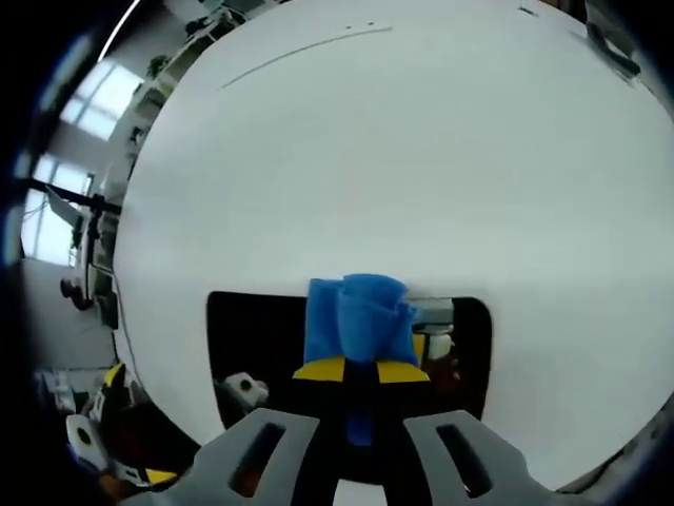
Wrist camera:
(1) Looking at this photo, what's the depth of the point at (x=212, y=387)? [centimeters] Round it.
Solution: 17 centimeters
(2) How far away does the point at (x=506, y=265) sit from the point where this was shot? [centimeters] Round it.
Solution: 12 centimeters
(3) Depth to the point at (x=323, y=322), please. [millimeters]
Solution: 112 millimeters
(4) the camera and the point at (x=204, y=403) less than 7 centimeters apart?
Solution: nope
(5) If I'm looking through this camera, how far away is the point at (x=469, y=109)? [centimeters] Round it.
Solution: 13 centimeters
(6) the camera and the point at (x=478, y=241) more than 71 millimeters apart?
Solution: yep
